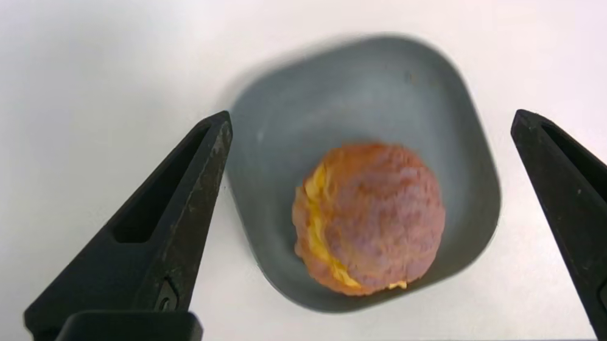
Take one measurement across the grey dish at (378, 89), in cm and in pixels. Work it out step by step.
True size ≈ 14.3 cm
Edge pixels: (239, 214), (482, 133)
Size in the image = √((482 − 239)² + (214 − 133)²) = 256 px
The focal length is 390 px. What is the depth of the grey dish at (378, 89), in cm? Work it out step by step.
Depth = focal length × true size ÷ size in the image = 390 × 14.3 ÷ 256 = 21.8 cm
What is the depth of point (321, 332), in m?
0.227
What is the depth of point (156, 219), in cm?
8.4
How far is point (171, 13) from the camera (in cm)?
23.6
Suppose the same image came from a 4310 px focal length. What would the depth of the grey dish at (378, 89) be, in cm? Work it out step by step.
Depth = focal length × true size ÷ size in the image = 4310 × 14.3 ÷ 256 = 240.8 cm
